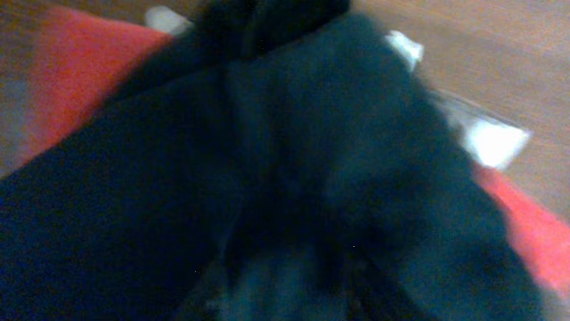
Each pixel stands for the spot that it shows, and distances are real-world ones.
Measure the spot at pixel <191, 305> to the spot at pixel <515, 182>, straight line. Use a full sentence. The distance of the spot at pixel <191, 305> from the spot at pixel <515, 182> is about 321 mm.
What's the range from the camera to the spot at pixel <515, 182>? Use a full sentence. The spot at pixel <515, 182> has a depth from the camera of 276 mm.
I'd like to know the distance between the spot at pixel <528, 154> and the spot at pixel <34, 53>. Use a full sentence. The spot at pixel <528, 154> and the spot at pixel <34, 53> are 442 mm apart.
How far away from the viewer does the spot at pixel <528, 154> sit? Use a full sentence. The depth at the spot at pixel <528, 154> is 275 mm.
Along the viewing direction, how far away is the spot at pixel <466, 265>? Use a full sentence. The spot at pixel <466, 265> appears at a camera distance of 90 mm.
